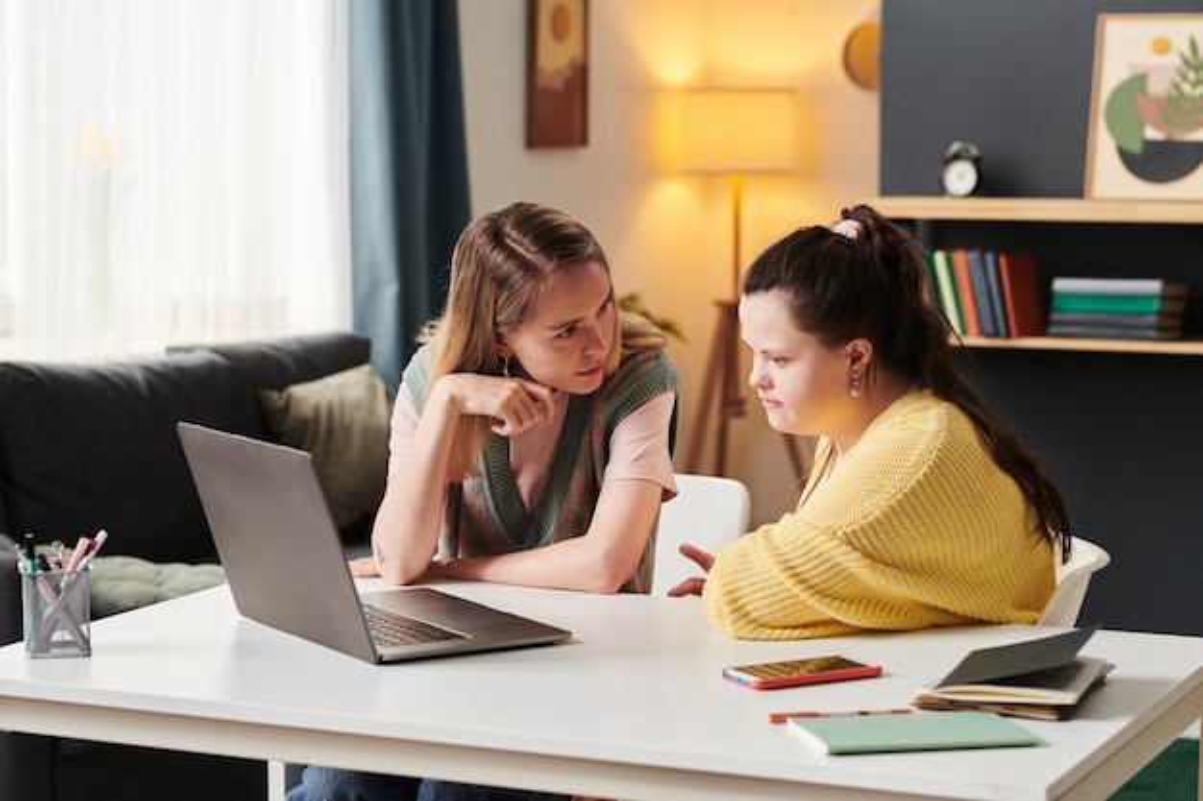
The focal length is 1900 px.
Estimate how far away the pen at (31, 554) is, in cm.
198.7
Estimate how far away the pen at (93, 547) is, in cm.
200.2
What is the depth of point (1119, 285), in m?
4.477
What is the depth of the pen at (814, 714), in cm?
168.4
